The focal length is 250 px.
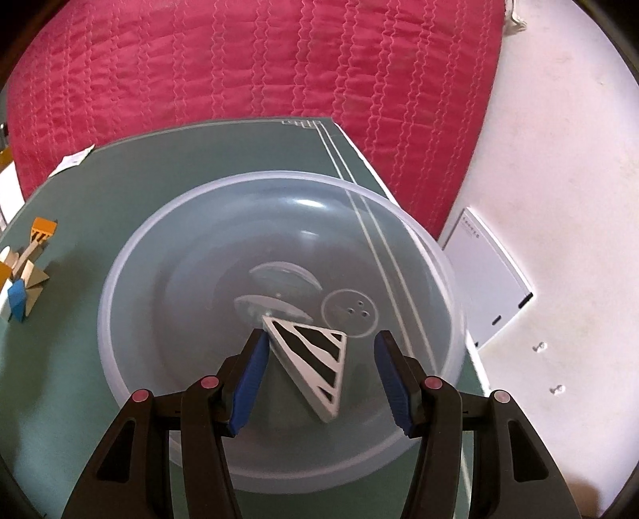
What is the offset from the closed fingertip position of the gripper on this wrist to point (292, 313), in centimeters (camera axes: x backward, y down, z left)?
(-2.3, -0.9, 1.8)

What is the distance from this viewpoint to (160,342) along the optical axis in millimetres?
124

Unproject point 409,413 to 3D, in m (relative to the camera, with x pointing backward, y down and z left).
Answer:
(-0.065, 0.046, -0.029)

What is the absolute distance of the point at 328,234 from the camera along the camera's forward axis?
7.92 inches

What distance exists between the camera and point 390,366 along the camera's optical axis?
0.088 meters

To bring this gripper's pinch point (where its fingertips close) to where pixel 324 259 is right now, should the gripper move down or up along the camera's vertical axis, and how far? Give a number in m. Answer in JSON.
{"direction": "up", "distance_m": 0.044}

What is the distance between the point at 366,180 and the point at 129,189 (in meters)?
0.317

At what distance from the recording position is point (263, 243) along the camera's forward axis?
192 mm

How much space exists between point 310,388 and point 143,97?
705 mm

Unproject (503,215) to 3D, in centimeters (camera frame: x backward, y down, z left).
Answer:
(-58.6, -16.7, -56.3)

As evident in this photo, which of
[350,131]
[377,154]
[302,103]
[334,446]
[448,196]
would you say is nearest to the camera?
[334,446]

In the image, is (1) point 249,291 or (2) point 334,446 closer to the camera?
(2) point 334,446

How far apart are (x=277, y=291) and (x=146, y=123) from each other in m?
0.624

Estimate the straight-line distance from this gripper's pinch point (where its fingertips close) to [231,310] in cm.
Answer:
6.2

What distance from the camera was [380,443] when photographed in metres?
0.094

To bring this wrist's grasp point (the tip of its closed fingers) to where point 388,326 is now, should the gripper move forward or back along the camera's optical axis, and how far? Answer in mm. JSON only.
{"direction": "forward", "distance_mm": 24}

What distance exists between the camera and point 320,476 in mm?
83

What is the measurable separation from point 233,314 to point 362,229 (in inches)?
4.68

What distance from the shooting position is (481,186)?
2.163 feet

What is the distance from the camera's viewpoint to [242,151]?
1.064 ft

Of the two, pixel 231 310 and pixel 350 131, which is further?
pixel 350 131

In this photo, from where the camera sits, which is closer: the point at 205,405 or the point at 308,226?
the point at 205,405

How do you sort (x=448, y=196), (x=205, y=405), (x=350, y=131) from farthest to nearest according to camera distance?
(x=448, y=196) > (x=350, y=131) > (x=205, y=405)

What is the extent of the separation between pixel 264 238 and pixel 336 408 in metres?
0.139

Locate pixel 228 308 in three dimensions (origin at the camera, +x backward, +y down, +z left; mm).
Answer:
(-150, 25, 59)

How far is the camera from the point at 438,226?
34.29 inches

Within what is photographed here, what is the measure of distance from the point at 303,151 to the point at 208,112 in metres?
0.343
